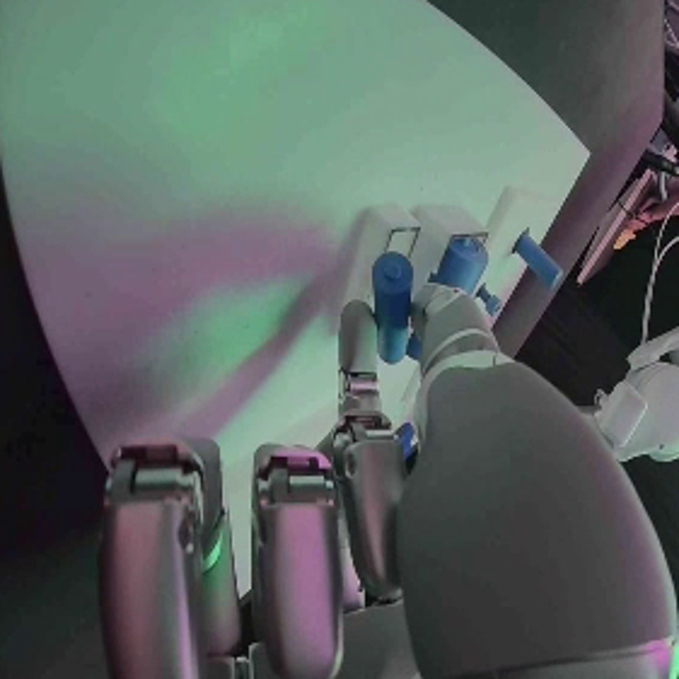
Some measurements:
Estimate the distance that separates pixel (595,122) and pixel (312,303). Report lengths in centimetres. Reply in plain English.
A string stretched from pixel (595,122) to pixel (312,303) would measure 29.3 cm.
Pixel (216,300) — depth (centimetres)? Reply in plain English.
Along the camera's viewing axis, pixel (216,300) is 10.5 cm out.
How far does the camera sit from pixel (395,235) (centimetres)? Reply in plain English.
From the viewpoint of this photo, pixel (395,235) is 12.4 cm away.
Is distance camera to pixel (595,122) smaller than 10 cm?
No
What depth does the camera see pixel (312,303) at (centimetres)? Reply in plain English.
The z-distance from the camera to pixel (312,303) is 13.7 cm.
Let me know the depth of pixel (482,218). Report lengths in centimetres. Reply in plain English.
Measured from the camera, pixel (482,218) is 18.8 cm away.
